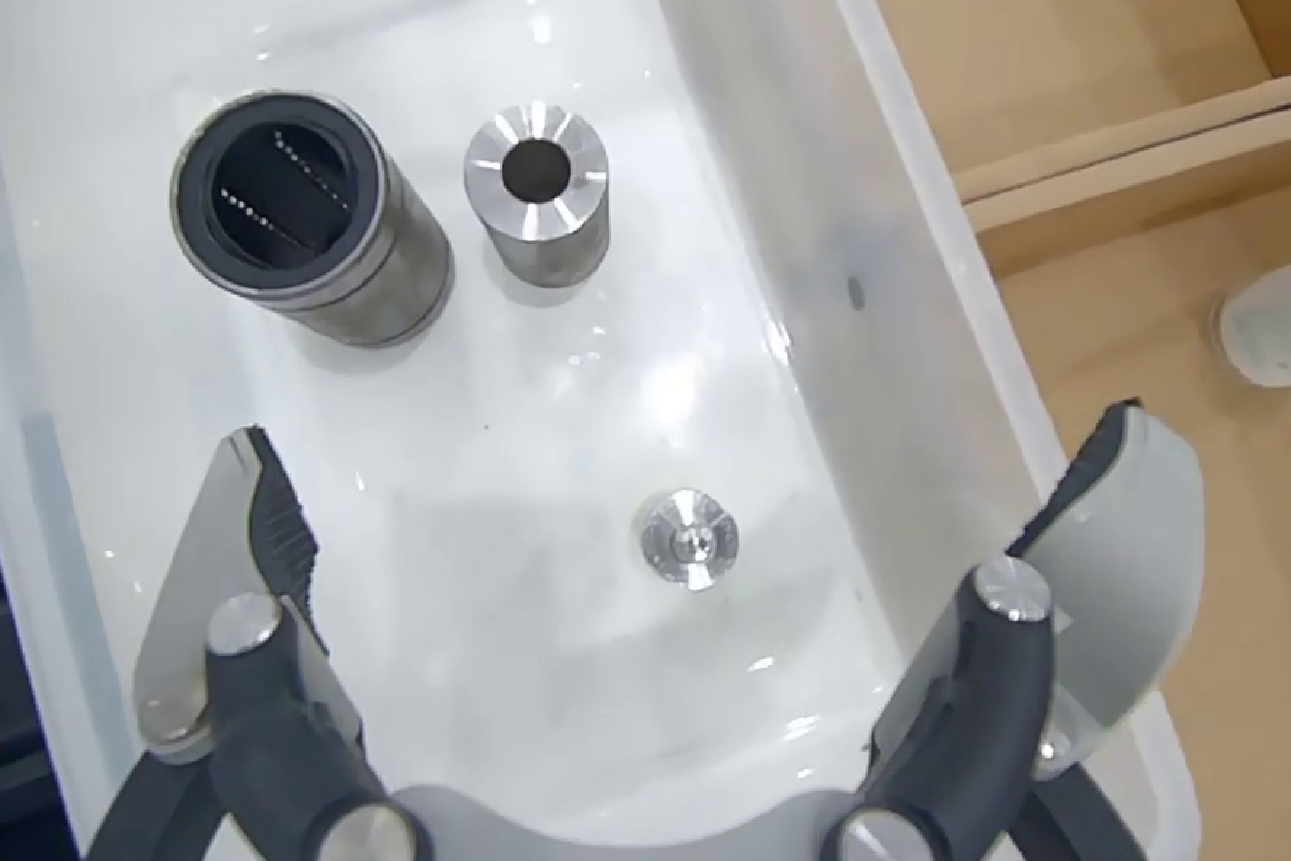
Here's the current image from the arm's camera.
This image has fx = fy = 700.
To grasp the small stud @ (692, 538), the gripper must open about 3 cm.
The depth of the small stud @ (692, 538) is 23 cm.
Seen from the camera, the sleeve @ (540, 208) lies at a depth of 18 cm.
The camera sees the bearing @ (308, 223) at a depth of 20 cm.
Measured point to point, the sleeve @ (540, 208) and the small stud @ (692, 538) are 11 cm apart.
